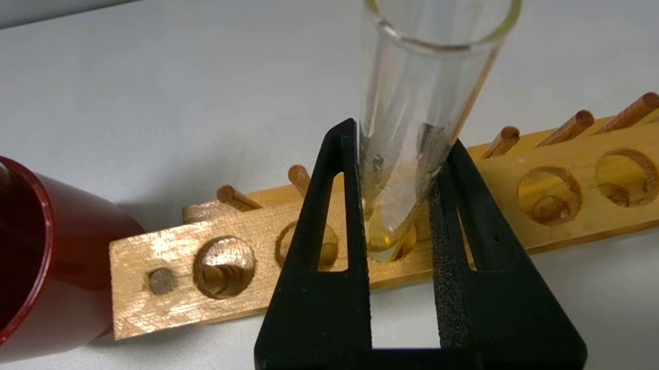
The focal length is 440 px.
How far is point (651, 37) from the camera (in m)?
0.27
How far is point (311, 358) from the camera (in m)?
0.07
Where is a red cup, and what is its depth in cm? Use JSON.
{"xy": [16, 284], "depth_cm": 20.8}
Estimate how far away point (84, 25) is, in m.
0.31
